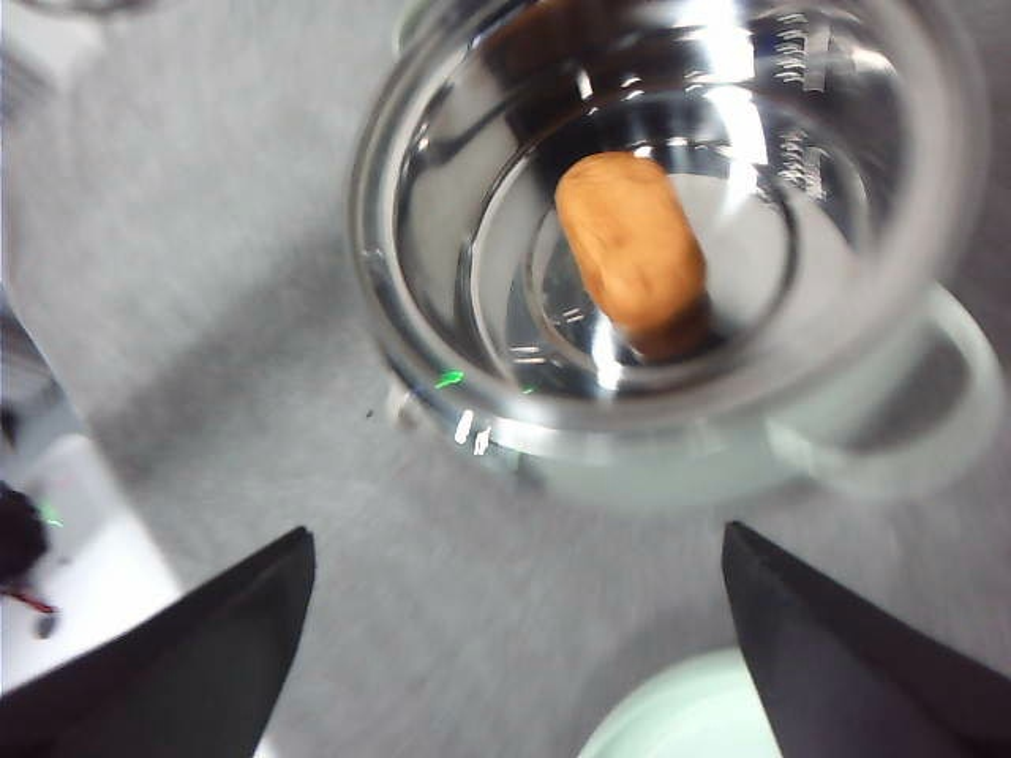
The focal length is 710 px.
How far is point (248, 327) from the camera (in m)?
0.478
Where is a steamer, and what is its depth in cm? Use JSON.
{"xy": [458, 300], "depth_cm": 33.1}
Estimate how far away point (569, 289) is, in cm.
36.0
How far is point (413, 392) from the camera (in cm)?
28.4
